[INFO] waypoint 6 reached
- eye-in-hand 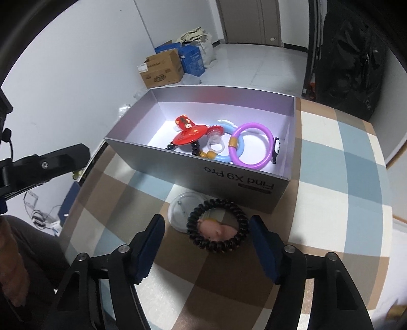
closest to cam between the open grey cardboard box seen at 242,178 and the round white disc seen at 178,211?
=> Pretty sure it's the open grey cardboard box.
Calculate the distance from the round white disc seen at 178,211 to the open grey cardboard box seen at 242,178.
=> Looks like 7.9 centimetres.
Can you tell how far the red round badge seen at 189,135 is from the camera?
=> About 16.6 centimetres from the camera.
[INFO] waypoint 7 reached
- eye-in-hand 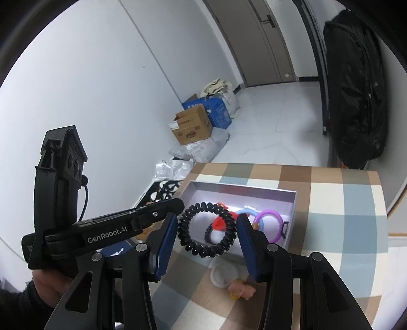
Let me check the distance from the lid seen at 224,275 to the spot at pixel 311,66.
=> Estimated: 247.4 centimetres.
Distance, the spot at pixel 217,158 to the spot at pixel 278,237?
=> Just about 98.7 centimetres.
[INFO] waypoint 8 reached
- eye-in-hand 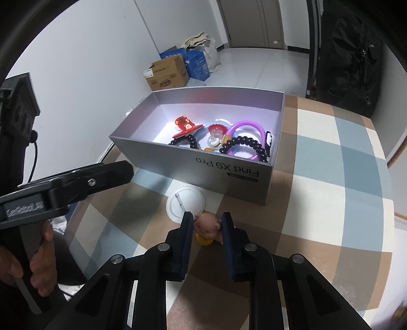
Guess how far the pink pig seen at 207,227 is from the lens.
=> Approximately 11.2 centimetres.
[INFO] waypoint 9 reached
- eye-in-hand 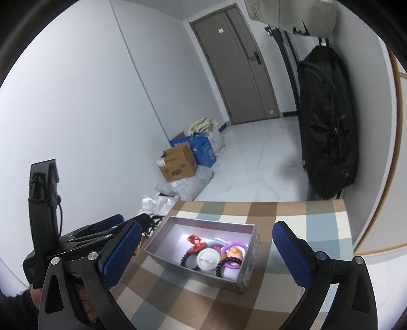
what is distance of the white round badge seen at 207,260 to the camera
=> The camera is 24.5 centimetres from the white round badge seen at 207,260.
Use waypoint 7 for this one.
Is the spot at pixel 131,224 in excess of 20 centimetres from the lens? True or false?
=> false
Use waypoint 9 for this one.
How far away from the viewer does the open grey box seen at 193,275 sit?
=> About 20.8 centimetres from the camera.
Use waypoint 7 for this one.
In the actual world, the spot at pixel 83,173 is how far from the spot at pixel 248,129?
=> Looks like 126.3 centimetres.
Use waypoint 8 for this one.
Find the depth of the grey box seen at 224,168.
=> Roughly 11.1 centimetres.
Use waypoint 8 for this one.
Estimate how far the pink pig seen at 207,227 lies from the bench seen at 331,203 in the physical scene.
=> They're about 12.1 centimetres apart.
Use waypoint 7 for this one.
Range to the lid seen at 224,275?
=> 19.4 centimetres or so.
